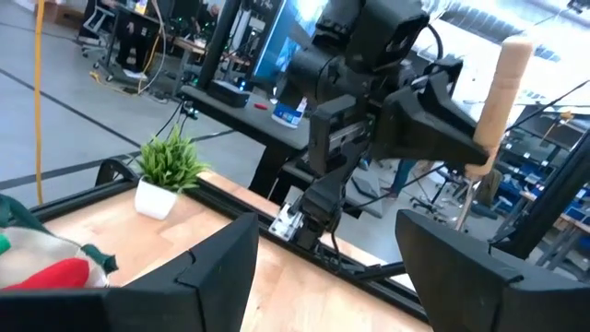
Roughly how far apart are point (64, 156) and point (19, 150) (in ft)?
0.747

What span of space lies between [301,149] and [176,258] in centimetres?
91.7

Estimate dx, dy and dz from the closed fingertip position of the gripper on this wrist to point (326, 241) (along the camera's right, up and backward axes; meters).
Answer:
(0.059, -0.151, -0.595)

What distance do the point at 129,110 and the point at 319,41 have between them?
3.678 metres

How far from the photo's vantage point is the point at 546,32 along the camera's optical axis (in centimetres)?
345.2

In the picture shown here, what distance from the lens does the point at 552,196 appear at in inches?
20.45

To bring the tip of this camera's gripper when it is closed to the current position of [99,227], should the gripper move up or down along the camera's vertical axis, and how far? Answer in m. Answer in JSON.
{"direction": "down", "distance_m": 0.073}

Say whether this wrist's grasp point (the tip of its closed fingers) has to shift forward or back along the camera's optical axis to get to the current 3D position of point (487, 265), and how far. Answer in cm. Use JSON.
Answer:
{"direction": "back", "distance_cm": 4.5}

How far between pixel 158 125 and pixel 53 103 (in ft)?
3.042

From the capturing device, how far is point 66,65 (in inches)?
150.31

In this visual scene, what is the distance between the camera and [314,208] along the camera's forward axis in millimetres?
617

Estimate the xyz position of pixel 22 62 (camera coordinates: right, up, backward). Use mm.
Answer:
(-2964, 1150, -3191)

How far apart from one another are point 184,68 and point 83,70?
129.4 centimetres

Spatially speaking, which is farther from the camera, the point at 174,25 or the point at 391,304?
the point at 174,25

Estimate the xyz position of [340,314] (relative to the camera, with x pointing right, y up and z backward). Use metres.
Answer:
(0.078, -0.260, -0.533)

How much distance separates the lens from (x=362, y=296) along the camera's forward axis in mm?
608

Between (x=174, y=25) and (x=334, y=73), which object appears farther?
(x=174, y=25)

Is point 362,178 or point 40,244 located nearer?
point 40,244

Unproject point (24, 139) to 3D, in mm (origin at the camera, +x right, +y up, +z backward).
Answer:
(-1884, 202, -2039)

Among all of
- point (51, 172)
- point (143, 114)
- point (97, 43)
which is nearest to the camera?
point (51, 172)

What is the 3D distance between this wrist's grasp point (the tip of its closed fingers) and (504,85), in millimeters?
155

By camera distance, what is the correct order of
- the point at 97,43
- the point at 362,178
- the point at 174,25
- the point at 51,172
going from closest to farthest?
the point at 362,178 → the point at 51,172 → the point at 174,25 → the point at 97,43

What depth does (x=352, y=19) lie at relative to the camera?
285 mm

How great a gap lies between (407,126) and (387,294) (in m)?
0.506

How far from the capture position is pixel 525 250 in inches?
21.41

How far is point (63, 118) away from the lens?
100.11 inches

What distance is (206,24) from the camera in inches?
184.47
